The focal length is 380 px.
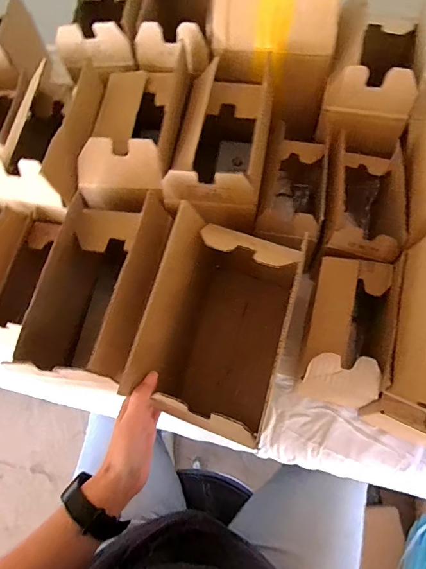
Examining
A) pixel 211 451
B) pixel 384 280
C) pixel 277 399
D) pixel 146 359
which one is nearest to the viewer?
pixel 146 359

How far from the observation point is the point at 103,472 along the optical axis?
373 mm

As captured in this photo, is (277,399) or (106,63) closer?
(277,399)

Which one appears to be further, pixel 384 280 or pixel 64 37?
pixel 64 37

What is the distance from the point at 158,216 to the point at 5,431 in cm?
111.8

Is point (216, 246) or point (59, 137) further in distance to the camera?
point (59, 137)

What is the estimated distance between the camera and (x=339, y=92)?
538 mm

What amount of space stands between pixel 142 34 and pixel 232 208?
13.21 inches

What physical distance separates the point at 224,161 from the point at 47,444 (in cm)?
111.8

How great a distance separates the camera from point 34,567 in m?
0.328

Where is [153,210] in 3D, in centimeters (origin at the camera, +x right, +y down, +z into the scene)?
(-7.3, -9.0, 45.7)

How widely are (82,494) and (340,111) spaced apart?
0.584 metres

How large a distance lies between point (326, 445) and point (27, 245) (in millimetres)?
524

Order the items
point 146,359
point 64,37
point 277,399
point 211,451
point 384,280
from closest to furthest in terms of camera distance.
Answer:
point 146,359 < point 384,280 < point 277,399 < point 64,37 < point 211,451

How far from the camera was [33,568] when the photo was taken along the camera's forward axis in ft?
1.071

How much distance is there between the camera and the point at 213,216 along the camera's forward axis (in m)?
0.518

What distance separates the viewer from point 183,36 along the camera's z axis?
58.0cm

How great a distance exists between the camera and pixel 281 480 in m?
0.624

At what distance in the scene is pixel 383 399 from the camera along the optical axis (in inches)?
17.55

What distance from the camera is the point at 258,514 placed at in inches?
23.25

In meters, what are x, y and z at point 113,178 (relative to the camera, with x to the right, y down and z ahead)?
(-0.147, -0.156, 0.555)

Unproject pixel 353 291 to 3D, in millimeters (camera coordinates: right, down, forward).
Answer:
(184, 9, 490)

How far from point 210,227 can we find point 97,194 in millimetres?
204
